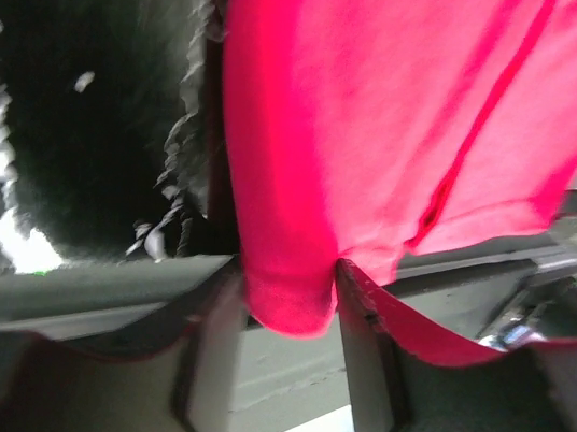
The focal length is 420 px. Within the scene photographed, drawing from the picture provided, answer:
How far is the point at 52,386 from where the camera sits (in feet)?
0.120

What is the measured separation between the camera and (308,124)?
0.114 meters

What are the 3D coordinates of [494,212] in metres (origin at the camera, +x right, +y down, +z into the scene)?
(0.105, -0.002, 0.212)

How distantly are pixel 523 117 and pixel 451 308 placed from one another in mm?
170

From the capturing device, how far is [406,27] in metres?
0.115

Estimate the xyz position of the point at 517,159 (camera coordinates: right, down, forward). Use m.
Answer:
(0.107, -0.026, 0.194)

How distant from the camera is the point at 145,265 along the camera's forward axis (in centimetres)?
14.6

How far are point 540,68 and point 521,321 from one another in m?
0.335

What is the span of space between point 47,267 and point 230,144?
0.056 m

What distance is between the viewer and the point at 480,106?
15.2 centimetres

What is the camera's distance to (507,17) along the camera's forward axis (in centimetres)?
13.1

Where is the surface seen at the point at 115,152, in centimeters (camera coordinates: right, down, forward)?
(-4.0, -1.5, 9.8)

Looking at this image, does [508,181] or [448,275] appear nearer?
[508,181]

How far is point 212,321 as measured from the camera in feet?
0.295

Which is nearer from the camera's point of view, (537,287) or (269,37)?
(269,37)

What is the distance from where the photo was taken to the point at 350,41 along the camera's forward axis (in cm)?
10.8

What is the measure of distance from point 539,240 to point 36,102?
37.4 cm

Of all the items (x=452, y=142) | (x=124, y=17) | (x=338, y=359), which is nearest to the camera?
(x=124, y=17)

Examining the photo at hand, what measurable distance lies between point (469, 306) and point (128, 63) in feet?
1.020

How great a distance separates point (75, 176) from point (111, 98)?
0.068 feet

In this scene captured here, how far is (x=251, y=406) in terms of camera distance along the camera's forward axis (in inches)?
8.78

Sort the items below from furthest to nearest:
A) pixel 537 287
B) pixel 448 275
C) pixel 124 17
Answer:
pixel 537 287 > pixel 448 275 > pixel 124 17

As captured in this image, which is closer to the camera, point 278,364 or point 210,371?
point 210,371
